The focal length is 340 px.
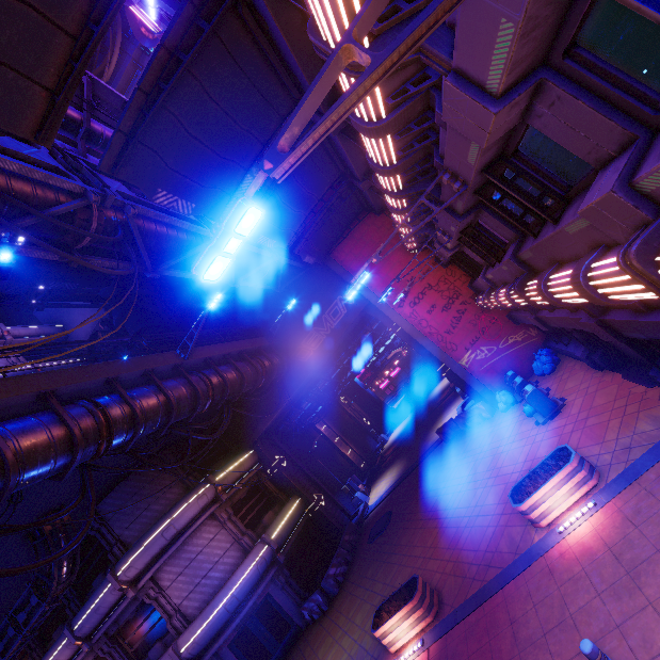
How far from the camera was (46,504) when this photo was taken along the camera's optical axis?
47.7 feet

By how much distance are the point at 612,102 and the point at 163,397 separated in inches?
533

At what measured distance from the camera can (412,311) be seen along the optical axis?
18941 millimetres

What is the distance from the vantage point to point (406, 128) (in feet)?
20.9

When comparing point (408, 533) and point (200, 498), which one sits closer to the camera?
point (408, 533)

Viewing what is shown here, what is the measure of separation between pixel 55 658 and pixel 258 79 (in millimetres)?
28842

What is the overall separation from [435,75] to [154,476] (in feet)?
72.3

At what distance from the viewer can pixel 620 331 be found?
25.1 ft

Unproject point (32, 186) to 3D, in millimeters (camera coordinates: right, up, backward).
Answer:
(-6706, 3246, -7805)

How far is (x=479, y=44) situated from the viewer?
340cm

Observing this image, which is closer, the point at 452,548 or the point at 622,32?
the point at 622,32

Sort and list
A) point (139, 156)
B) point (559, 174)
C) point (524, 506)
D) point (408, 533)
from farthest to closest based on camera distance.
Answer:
point (408, 533), point (524, 506), point (139, 156), point (559, 174)

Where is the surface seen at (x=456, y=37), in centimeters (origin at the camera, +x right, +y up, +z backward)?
(132, 302, -354)

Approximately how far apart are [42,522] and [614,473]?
14509 millimetres

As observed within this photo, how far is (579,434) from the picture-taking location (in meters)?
10.7

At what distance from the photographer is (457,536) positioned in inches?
479

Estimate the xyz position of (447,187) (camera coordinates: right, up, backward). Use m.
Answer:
(2.61, 3.17, -7.57)

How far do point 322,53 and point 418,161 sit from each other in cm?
408

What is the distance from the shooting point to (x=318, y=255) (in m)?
18.9

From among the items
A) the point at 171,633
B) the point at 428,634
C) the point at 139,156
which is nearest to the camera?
the point at 139,156

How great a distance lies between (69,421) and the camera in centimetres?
916

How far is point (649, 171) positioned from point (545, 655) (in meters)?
8.61

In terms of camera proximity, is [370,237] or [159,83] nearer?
[159,83]
